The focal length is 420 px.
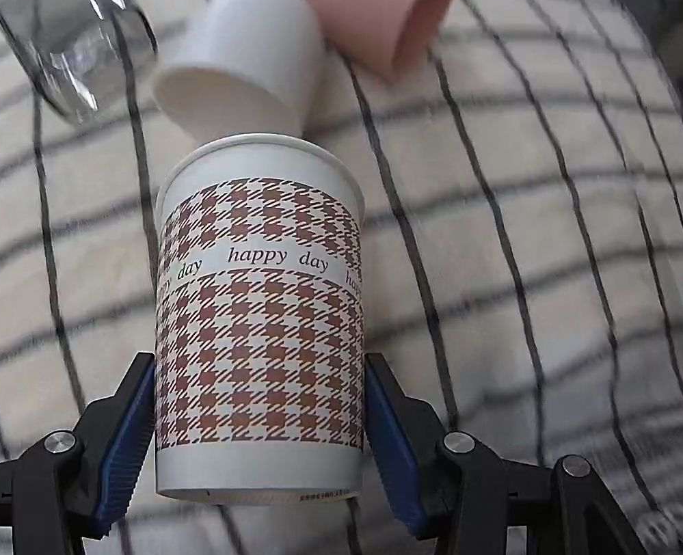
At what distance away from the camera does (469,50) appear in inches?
8.84

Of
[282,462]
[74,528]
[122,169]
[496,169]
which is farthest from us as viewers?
[496,169]

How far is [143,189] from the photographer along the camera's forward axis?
0.189 metres

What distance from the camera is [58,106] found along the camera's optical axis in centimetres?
16.4

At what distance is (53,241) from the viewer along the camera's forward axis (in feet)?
0.587

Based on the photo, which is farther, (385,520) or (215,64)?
(385,520)

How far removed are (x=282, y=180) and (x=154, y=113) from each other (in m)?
0.137

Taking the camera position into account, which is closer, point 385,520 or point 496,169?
point 385,520

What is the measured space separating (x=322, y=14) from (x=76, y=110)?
13.9cm

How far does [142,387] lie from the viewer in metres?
0.090

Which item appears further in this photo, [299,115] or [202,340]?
[299,115]

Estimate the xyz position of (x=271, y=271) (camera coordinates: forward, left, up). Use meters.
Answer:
(0.093, 0.016, 0.001)

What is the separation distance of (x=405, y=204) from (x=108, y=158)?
0.155 meters

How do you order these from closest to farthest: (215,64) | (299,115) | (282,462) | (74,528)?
(74,528)
(282,462)
(215,64)
(299,115)

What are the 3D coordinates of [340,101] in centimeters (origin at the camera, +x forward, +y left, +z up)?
(20.7, -0.2, 9.1)

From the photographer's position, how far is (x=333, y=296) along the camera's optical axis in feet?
0.327

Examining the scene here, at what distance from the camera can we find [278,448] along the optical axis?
79 millimetres

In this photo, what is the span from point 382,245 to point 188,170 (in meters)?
0.110

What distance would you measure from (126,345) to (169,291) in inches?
4.06

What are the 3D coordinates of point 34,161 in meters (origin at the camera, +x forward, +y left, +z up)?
(0.182, 0.169, 0.065)

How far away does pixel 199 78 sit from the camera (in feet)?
0.464

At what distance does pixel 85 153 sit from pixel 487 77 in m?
0.235

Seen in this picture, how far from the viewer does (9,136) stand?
18.1 centimetres
